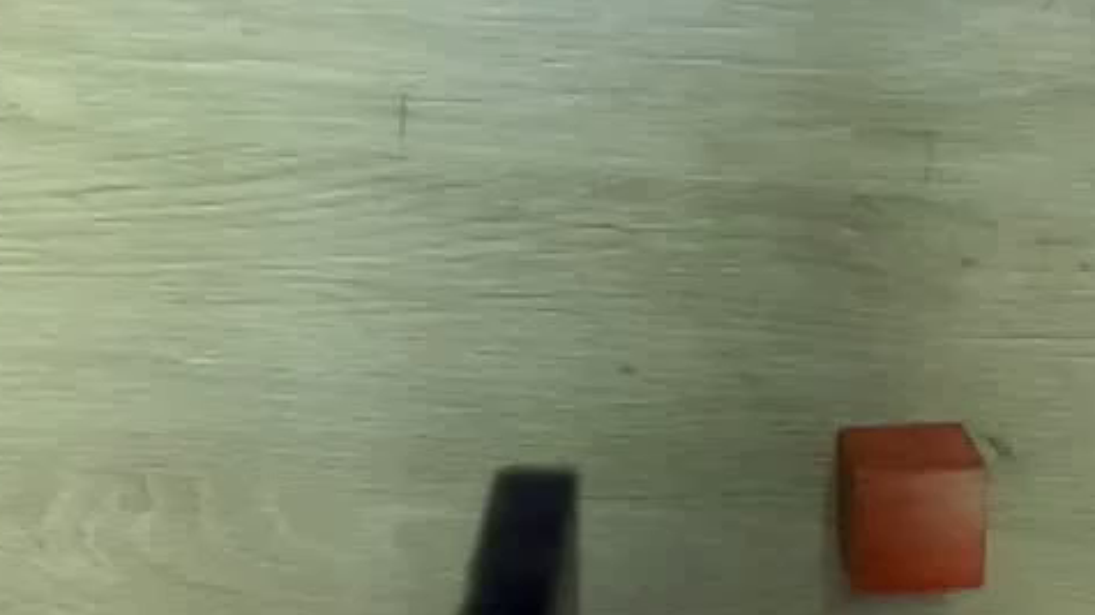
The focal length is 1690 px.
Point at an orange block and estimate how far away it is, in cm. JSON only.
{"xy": [907, 459], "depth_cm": 50.6}
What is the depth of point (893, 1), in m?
0.487
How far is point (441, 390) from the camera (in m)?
0.518
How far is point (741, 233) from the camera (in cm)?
50.6
